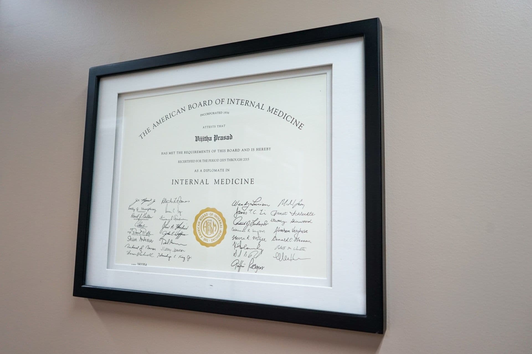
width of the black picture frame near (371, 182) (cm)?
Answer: I'd say 44.9 cm.
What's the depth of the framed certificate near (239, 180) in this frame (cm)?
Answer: Maybe 67.3 cm.
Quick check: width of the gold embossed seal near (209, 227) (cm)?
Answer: Roughly 5.8 cm.
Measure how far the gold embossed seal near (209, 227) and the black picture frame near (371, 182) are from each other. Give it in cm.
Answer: Somewhere around 24.6 cm.
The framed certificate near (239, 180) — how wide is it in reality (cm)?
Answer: Close to 45.0 cm.
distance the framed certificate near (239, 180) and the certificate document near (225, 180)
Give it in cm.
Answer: That's roughly 2.3 cm.
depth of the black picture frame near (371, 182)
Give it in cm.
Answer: Approximately 59.3 cm.
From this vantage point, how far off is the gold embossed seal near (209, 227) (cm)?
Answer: That's 68.1 cm.
